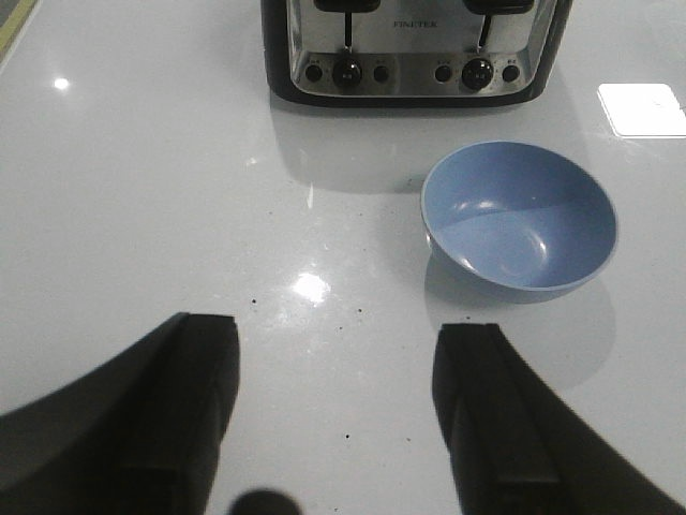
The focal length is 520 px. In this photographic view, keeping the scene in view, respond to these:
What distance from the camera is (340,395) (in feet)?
1.132

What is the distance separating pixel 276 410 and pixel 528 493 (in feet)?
0.939

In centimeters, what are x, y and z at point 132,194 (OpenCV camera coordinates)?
(-17.8, -3.3, 44.5)

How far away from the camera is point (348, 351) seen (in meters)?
0.363

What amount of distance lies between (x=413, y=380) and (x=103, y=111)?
15.12 inches

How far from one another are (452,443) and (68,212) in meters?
0.420

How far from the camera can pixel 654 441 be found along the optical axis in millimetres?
329

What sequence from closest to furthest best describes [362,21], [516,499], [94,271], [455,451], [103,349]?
[516,499] < [455,451] < [103,349] < [94,271] < [362,21]

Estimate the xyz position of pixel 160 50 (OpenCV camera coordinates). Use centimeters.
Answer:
(-19.6, -19.5, 56.6)

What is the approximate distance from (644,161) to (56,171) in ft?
1.701

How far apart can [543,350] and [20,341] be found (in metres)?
0.361

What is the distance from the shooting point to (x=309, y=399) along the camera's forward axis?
0.343 m

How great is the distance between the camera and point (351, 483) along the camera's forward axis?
0.315m

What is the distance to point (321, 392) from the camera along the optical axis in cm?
34.6

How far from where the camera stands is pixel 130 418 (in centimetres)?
8.1

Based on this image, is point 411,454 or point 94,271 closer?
point 411,454

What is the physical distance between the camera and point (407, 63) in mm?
466

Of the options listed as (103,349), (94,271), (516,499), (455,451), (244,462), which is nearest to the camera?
(516,499)

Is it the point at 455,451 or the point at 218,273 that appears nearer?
the point at 455,451

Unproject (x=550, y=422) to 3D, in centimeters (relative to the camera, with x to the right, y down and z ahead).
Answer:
(3.2, 2.9, 8.3)

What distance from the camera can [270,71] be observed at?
18.98 inches

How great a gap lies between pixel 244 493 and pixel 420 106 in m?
0.353

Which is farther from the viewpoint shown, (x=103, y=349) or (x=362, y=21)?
(x=362, y=21)
